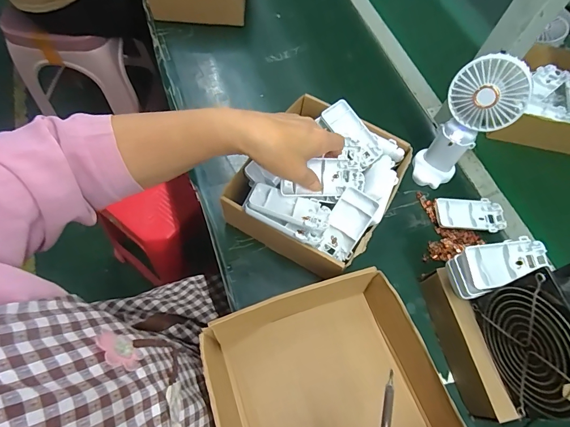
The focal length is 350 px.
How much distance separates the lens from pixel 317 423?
381 millimetres

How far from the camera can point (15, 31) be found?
977 millimetres

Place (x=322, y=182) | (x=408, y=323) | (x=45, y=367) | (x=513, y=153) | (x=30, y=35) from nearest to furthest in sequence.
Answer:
(x=45, y=367), (x=408, y=323), (x=322, y=182), (x=513, y=153), (x=30, y=35)

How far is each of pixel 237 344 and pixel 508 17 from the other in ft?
1.650

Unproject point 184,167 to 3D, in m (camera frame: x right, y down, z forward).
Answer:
(-0.104, -0.048, 0.358)

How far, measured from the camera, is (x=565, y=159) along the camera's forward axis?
58.7 centimetres

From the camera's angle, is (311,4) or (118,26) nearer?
(311,4)

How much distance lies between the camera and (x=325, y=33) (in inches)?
25.91

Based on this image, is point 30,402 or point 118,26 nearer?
point 30,402

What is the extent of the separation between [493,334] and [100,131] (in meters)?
0.451

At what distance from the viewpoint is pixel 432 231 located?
49.3 centimetres

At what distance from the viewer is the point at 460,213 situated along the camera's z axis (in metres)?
0.494

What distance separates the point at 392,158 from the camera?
0.482m

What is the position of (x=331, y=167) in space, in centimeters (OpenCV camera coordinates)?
(5.6, -5.5, 41.8)

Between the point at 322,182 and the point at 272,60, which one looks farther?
the point at 272,60

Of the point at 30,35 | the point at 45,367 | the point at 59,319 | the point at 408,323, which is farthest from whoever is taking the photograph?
the point at 30,35

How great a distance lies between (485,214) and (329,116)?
0.885 ft

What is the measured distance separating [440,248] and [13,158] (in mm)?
492

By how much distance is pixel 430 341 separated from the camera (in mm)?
432

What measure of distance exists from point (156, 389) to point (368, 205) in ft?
0.937

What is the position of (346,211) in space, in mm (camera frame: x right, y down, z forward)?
(74, -2, 415)

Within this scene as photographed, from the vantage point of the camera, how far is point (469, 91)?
0.428 m

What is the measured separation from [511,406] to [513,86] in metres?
0.348
